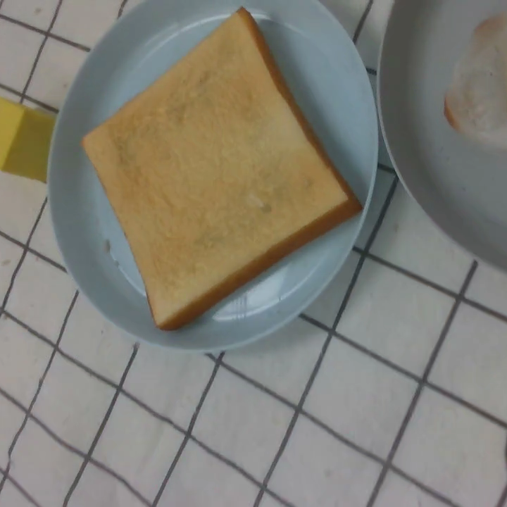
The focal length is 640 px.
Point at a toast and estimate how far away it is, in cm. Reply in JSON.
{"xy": [228, 191], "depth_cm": 30.9}
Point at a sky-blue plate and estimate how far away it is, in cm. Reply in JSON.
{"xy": [165, 25], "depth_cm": 34.9}
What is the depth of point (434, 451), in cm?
27.9
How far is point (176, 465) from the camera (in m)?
0.326
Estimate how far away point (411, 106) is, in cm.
29.5
